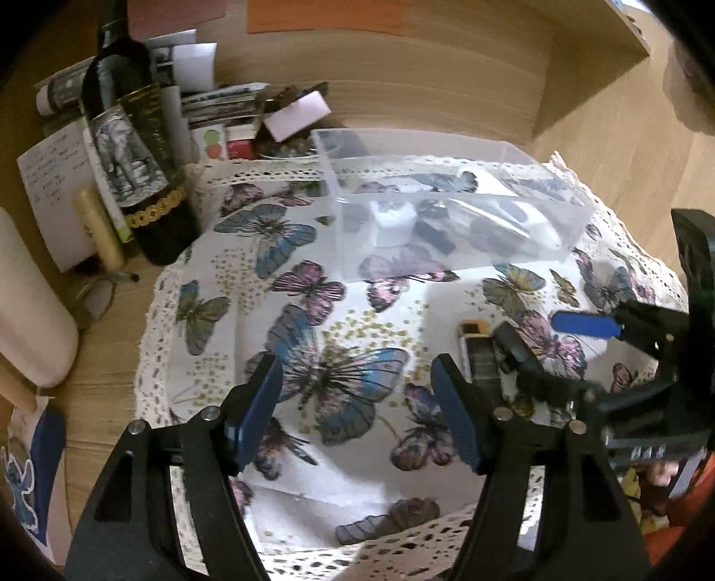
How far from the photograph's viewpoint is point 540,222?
194 millimetres

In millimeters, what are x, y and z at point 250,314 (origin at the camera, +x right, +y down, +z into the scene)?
(-74, 17, 178)

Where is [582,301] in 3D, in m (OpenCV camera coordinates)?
(0.224, 0.013, 0.207)

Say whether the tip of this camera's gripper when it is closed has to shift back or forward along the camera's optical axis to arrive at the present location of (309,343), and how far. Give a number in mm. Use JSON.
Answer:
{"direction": "forward", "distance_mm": 36}

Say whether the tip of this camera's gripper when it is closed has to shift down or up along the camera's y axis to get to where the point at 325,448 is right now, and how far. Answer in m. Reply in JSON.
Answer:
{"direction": "down", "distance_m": 0.048}

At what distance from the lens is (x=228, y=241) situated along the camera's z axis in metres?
0.22

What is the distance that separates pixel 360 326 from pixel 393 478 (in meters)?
0.10

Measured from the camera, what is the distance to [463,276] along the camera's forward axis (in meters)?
0.21

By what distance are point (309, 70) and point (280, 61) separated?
0.136ft

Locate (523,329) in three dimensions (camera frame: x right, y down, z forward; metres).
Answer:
(0.128, 0.031, 0.183)

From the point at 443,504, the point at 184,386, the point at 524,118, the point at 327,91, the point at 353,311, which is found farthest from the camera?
the point at 524,118

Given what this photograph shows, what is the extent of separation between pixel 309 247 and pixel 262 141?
152 mm

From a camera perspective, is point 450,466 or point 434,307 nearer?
point 450,466

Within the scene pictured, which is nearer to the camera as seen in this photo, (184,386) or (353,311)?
(184,386)

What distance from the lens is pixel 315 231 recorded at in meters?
0.24

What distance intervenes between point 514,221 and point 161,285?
300 millimetres

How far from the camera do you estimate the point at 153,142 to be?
14.7cm

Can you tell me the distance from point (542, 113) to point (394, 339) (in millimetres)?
547

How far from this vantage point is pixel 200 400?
5.13 inches

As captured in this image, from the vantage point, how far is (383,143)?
0.28 metres

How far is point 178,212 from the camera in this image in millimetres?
202

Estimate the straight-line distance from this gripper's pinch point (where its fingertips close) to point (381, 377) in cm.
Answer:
3.4

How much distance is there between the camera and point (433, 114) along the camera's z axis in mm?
366

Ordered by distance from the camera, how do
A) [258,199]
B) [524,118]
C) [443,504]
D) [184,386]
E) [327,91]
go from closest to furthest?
[443,504], [184,386], [258,199], [327,91], [524,118]

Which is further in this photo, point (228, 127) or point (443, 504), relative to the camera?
point (228, 127)

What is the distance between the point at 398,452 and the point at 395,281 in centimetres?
12.3

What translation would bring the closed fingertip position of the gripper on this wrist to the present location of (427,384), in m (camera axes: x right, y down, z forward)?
(0.042, 0.022, 0.024)
